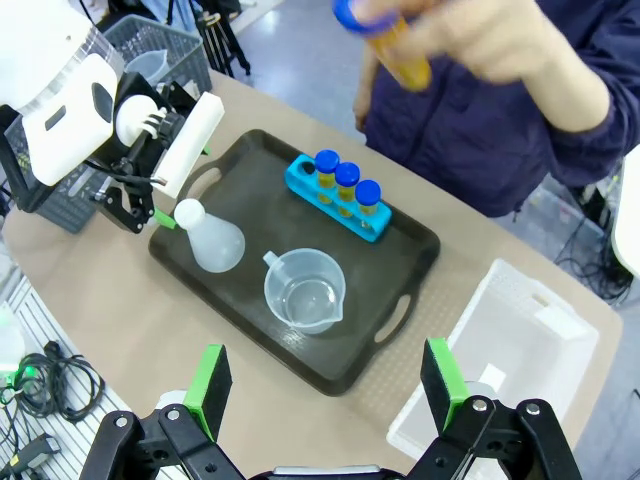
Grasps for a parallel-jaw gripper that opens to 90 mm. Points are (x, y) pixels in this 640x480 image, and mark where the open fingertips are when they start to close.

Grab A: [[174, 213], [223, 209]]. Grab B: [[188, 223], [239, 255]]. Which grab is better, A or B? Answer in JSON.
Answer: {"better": "A", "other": "finger_hits_object"}

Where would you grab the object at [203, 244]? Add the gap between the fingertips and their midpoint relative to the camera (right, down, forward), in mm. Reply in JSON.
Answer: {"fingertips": [[183, 249], [201, 196]], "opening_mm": 78, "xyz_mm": [-171, -33, 463]}

